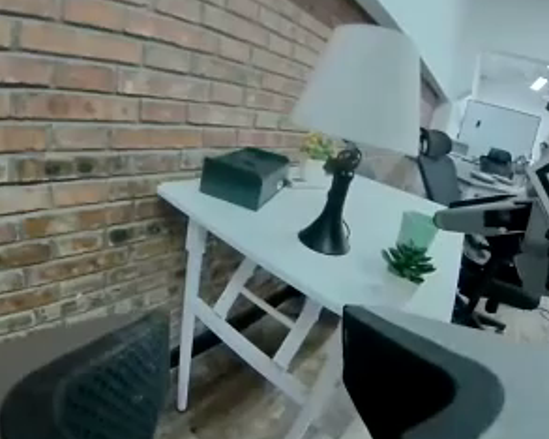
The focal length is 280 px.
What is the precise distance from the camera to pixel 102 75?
45.2 centimetres

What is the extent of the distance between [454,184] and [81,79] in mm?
1840

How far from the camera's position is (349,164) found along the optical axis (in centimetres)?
47.2

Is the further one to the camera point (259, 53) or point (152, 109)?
point (259, 53)

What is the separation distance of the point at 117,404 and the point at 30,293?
2.237 feet

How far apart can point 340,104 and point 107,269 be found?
649 mm

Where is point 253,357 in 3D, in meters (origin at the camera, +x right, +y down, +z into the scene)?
(-0.041, 0.287, 0.581)

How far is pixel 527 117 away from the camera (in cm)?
335.5

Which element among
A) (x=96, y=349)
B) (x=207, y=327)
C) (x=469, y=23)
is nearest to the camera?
(x=96, y=349)

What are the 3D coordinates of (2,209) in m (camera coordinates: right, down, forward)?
(-0.505, 0.002, 0.413)

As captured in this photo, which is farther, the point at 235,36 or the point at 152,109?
the point at 235,36

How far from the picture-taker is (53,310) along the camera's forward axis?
1.897 ft

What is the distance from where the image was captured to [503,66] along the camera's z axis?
3404mm

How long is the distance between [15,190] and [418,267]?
0.733 metres

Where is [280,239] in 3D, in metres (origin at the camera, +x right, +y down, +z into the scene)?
(0.010, 0.036, 0.523)

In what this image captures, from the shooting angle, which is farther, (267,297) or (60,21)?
(267,297)

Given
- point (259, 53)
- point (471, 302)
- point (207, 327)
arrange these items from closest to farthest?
point (259, 53) < point (207, 327) < point (471, 302)

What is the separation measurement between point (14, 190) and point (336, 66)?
605mm

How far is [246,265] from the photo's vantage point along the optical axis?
2.087ft

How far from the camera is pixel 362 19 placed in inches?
41.27

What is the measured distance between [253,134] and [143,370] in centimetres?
83.2

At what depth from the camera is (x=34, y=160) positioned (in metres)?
0.425

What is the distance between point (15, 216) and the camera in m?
0.437
